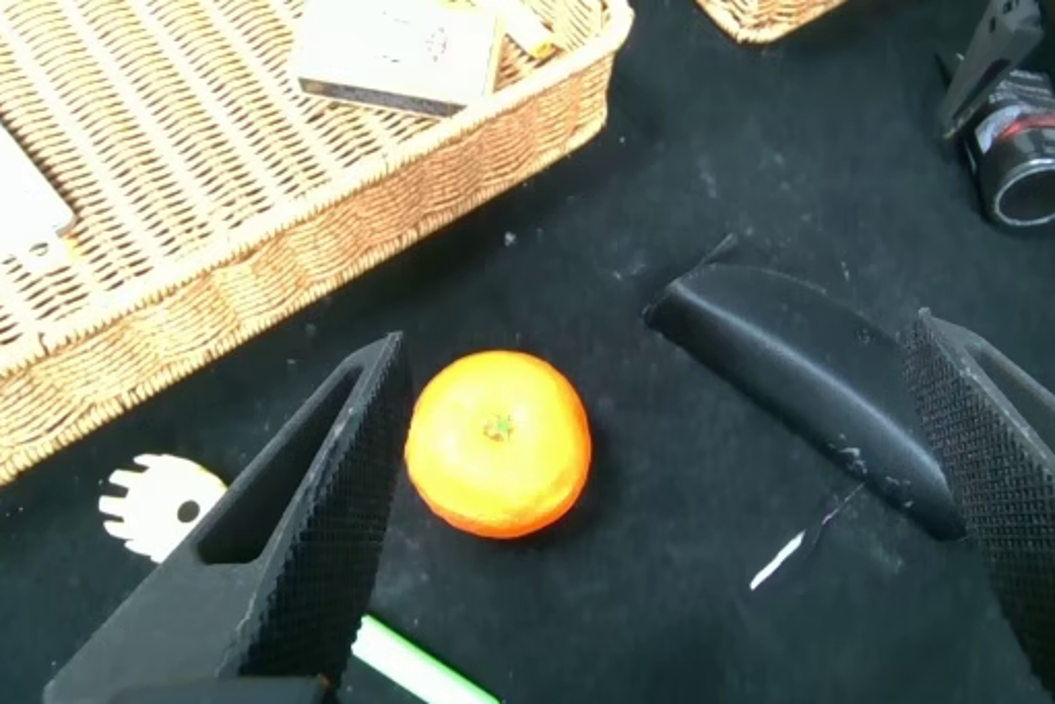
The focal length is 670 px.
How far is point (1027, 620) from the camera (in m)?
0.089
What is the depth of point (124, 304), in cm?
23.0
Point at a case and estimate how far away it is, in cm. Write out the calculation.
Pixel: (814, 393)
Endpoints: (798, 430), (872, 328)
Size in the image = √((872 − 798)² + (430 − 328)²) = 126 px
Physical size ≈ 6.0 cm
Distance = focal length × physical size / size in the image = 670 × 6.0 / 126 = 31.9 cm
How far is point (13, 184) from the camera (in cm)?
28.6
